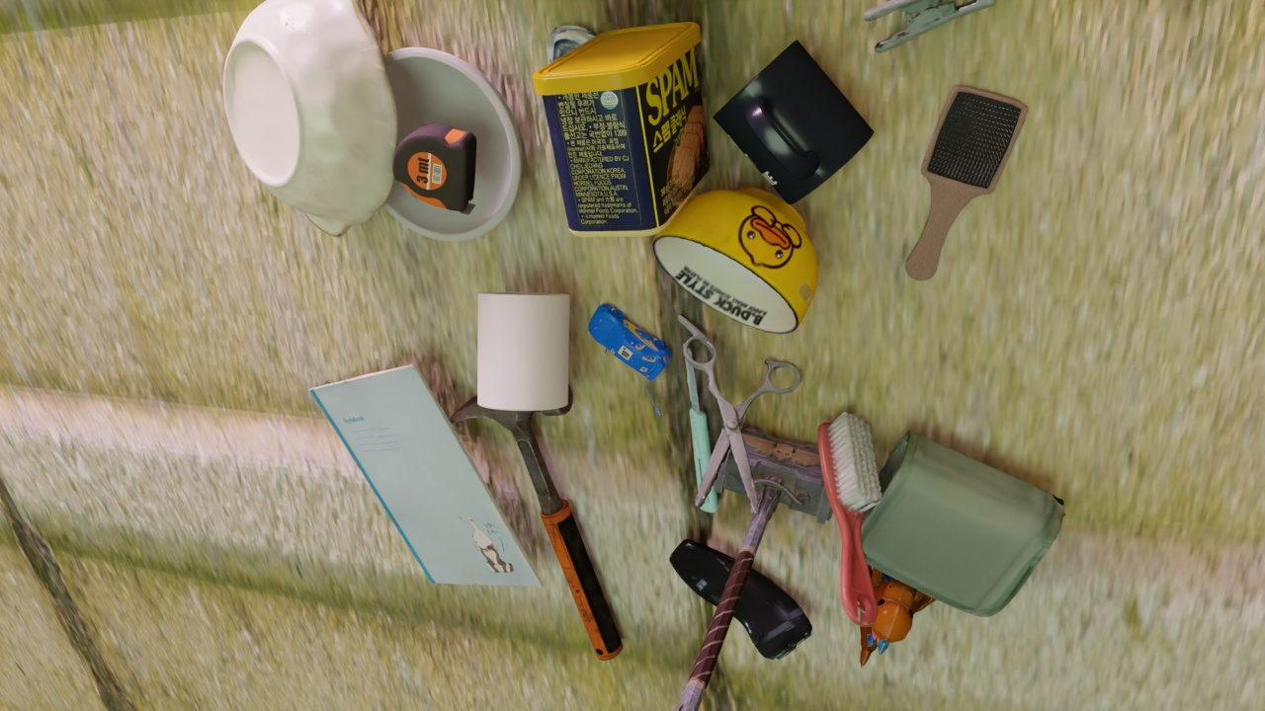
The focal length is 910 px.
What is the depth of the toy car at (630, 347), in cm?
73.2
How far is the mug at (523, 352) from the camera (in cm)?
75.4
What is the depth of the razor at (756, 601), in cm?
81.1
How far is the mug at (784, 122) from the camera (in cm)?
57.7
